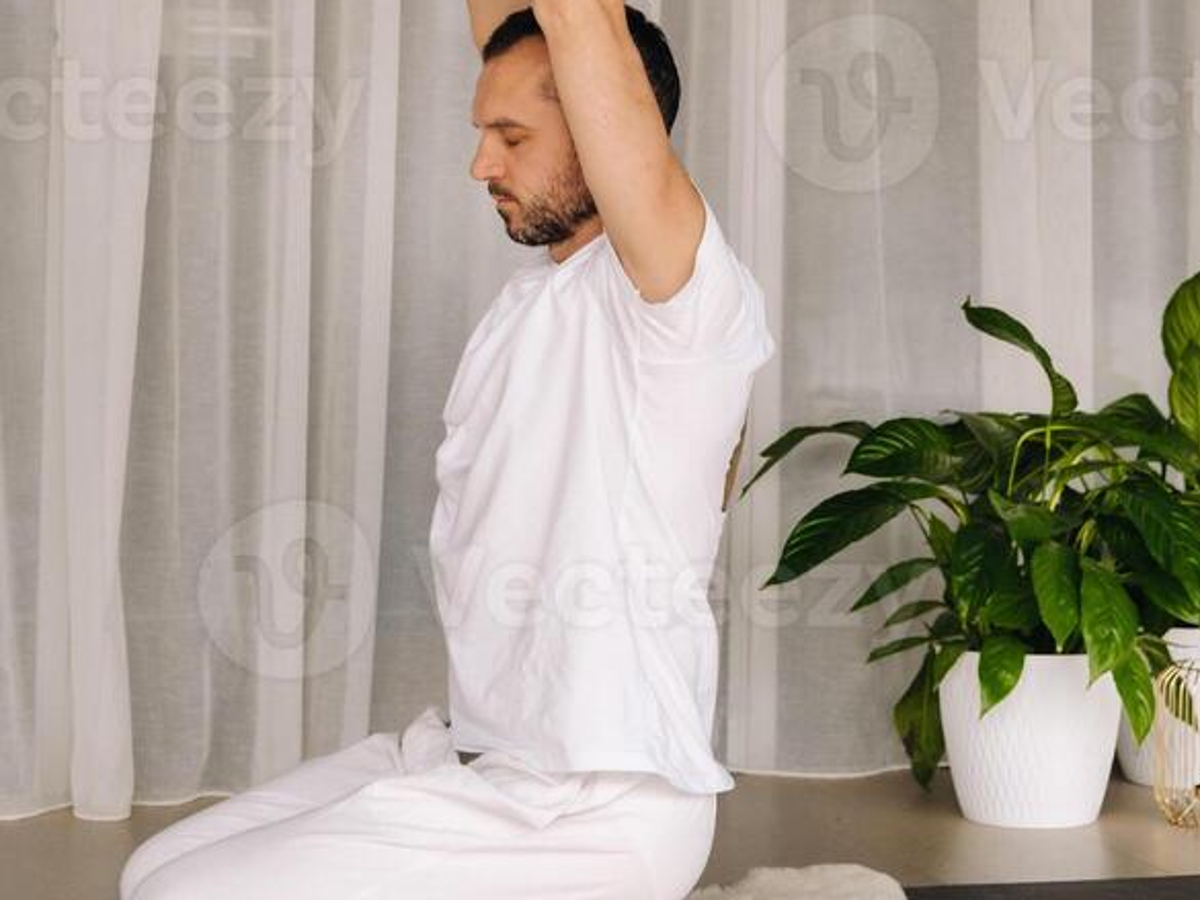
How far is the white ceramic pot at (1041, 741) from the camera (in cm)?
335.4
